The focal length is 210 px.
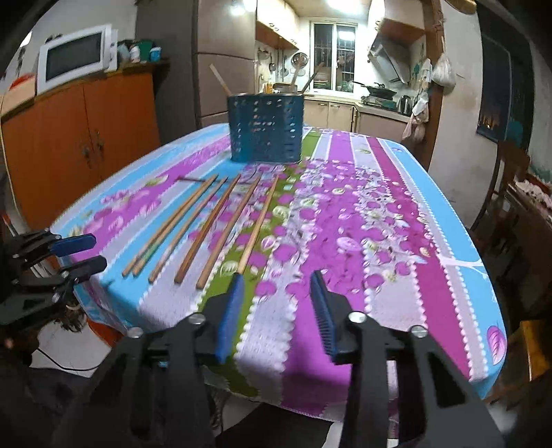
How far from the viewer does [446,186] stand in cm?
125.3

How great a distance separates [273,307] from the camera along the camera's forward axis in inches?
6.59

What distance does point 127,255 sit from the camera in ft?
0.69

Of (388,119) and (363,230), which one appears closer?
(363,230)

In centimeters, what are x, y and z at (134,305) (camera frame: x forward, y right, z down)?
(15.7, -13.5, 7.4)

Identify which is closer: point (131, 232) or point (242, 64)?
point (131, 232)

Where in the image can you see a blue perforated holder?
(265, 126)

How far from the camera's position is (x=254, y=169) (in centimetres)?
39.1

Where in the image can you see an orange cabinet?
(86,137)

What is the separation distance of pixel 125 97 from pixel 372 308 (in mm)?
1170

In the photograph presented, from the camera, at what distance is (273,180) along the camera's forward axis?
35.3 cm

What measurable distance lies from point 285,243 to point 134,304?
6.76 inches

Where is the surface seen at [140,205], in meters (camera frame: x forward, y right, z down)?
(0.298, -0.228, -0.037)

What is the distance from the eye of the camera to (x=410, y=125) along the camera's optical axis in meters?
1.24

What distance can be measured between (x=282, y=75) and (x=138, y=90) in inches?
118.19

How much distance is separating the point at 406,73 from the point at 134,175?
8.181 ft

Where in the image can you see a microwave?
[74, 58]

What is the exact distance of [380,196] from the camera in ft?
1.04

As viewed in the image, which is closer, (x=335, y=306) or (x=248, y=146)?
(x=335, y=306)

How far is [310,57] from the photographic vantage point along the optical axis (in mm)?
2660
